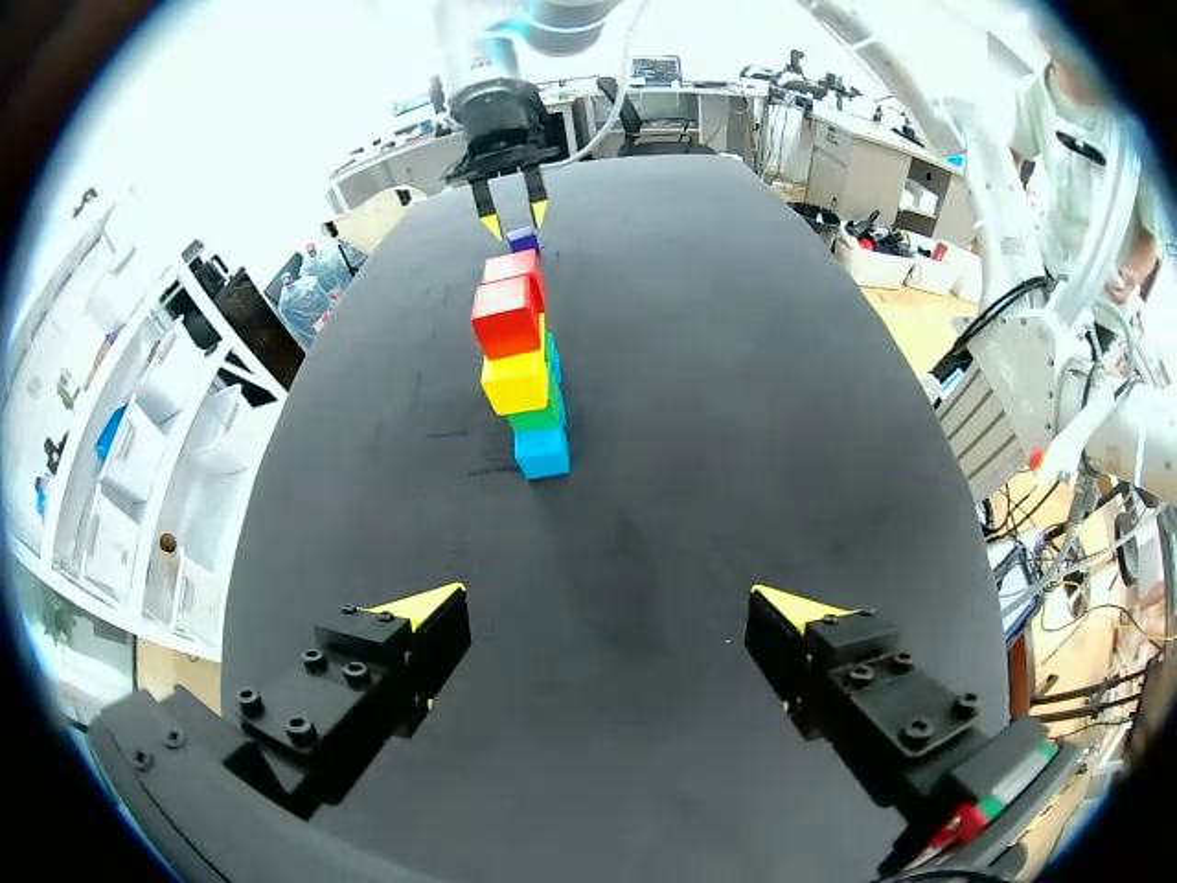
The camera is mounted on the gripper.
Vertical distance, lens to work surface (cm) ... 23
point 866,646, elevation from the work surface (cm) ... 15
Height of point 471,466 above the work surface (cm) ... 0
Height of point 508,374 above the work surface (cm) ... 9
